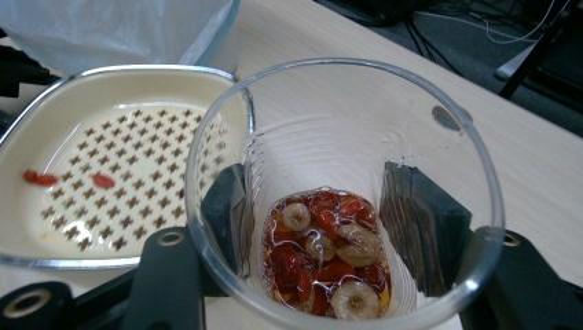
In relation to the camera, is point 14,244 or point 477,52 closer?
point 14,244

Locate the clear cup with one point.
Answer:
[344,200]

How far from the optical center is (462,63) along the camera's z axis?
150.4 centimetres

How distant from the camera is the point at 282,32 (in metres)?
0.482

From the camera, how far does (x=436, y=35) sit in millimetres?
1652

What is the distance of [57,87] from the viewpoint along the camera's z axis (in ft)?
0.647

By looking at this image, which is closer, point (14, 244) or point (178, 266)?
point (178, 266)

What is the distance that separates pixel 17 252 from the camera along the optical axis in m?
0.148

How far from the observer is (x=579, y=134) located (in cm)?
122.7

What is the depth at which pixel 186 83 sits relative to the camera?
0.218 meters

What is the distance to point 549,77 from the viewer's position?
84.3 centimetres

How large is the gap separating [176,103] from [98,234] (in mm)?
107

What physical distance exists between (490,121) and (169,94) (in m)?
0.376

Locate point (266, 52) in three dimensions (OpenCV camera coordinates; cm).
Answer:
(-3.8, -16.8, 44.8)

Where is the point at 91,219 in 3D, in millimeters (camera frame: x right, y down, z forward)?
(-114, 31, 170)

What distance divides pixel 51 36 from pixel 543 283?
1.098 feet

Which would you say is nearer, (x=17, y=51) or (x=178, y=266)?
(x=178, y=266)

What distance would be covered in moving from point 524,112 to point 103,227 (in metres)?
0.479
